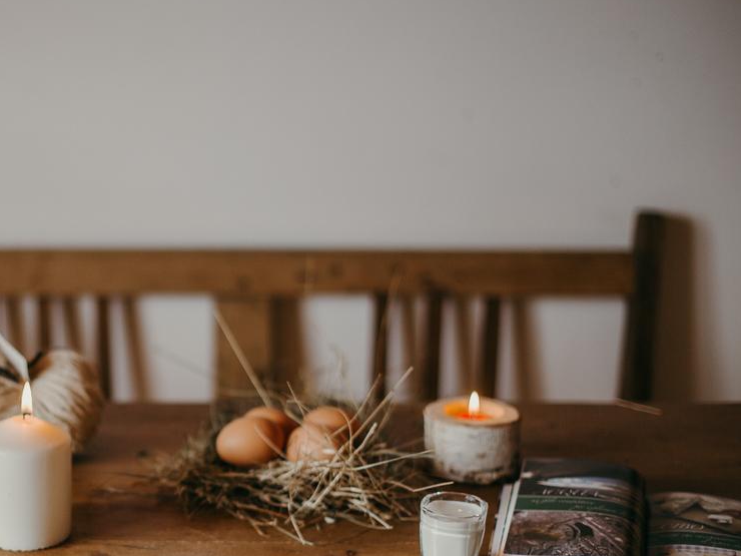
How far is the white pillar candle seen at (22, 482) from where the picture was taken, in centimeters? 112.5cm.
